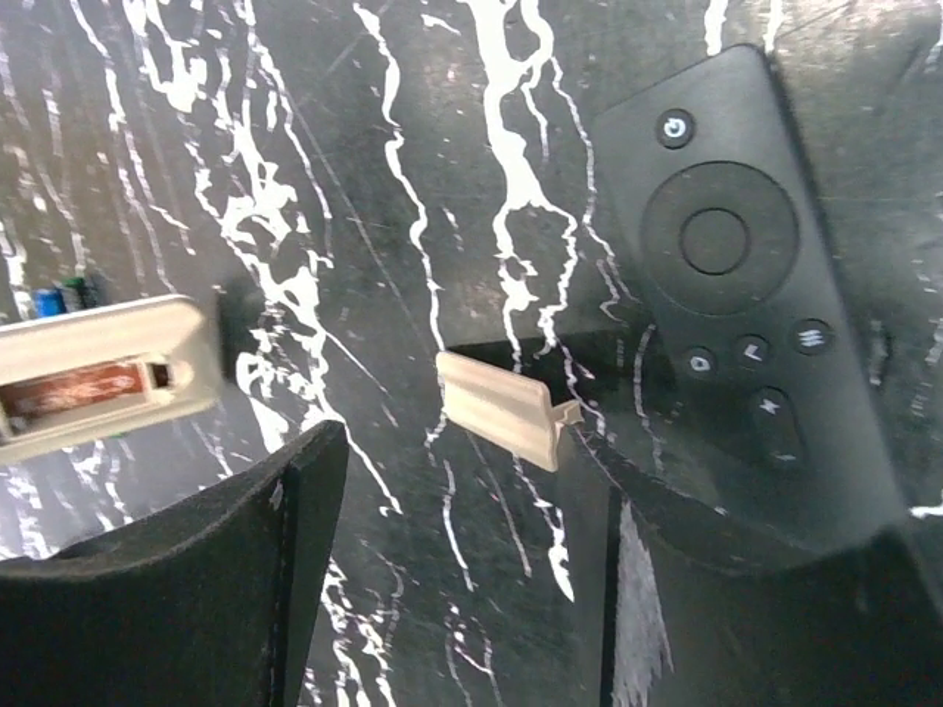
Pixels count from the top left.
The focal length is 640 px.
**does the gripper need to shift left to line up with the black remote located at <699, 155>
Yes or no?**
no

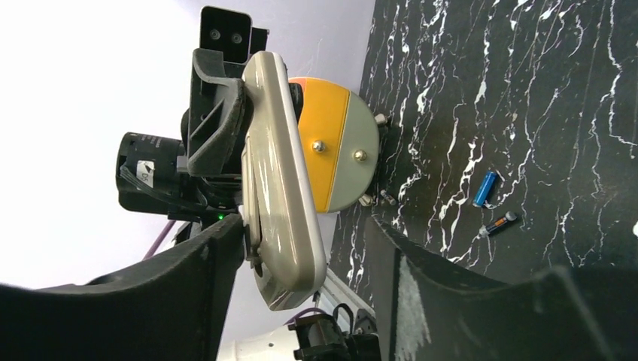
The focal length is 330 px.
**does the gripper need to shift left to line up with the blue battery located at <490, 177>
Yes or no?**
no

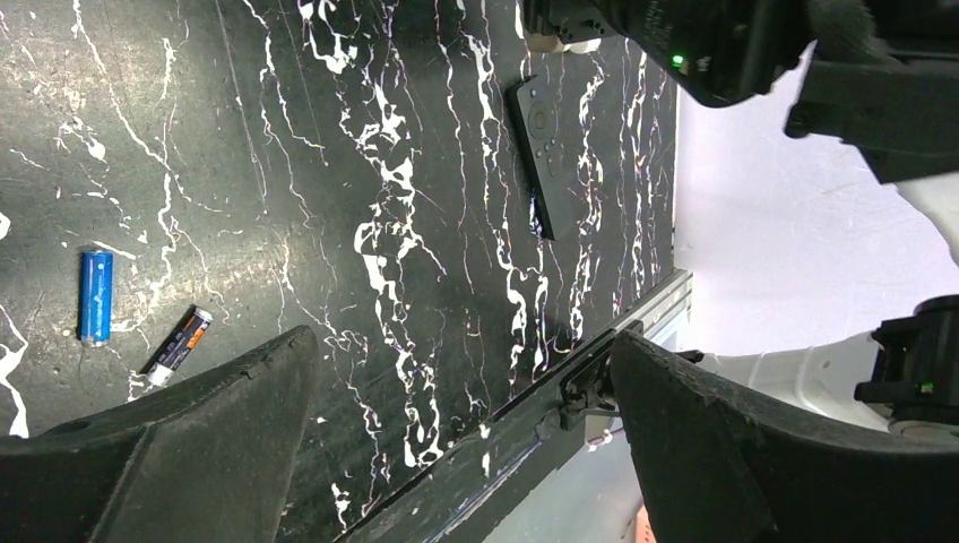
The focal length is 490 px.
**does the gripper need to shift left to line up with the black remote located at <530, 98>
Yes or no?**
no

